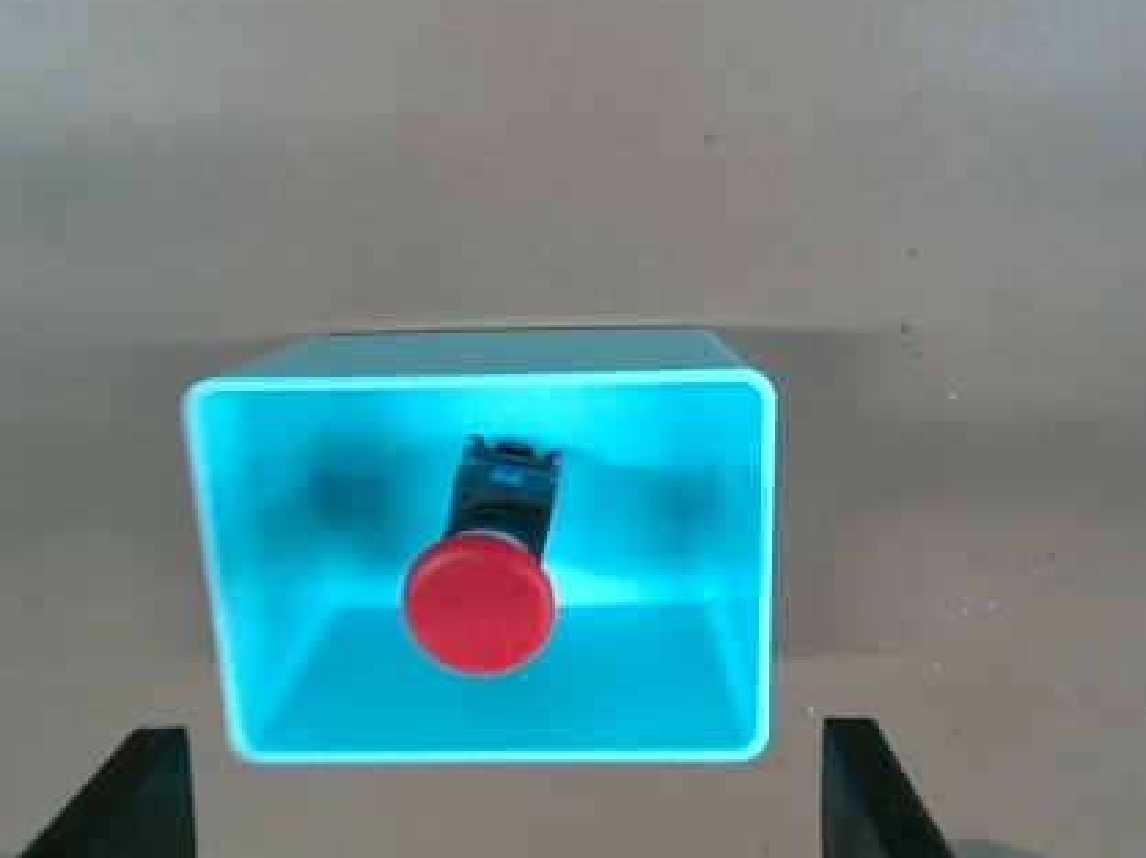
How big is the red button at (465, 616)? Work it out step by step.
Actual size ≈ 3.7 cm
Opposite edges: (427, 655), (530, 552)
Size in the image = √((530 − 427)² + (655 − 552)²) = 146 px
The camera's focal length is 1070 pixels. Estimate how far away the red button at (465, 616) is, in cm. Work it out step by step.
Depth = focal length × actual size / size in the image = 1070 × 3.7 / 146 = 27.1 cm
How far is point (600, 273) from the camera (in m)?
0.32
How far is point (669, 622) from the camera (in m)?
0.33
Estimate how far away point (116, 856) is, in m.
0.12
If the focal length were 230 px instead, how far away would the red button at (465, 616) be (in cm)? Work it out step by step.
Depth = focal length × actual size / size in the image = 230 × 3.7 / 146 = 5.8 cm
